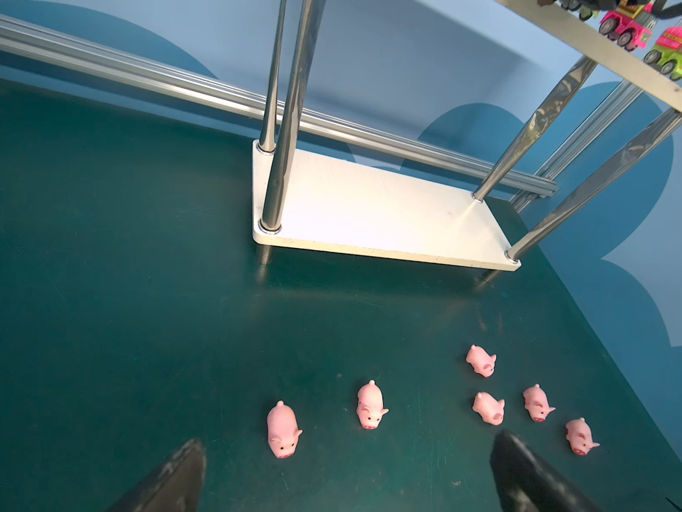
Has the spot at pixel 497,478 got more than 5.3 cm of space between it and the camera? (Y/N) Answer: Y
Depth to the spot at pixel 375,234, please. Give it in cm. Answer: ~44.2 cm
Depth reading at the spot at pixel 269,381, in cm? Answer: ~32.5 cm
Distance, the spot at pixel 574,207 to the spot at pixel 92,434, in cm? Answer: ~66.7 cm
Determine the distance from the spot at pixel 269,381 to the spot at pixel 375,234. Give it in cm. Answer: ~24.4 cm
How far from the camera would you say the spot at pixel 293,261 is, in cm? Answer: ~43.8 cm
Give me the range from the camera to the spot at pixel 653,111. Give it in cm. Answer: ~62.9 cm
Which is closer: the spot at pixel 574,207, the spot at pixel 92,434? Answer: the spot at pixel 92,434
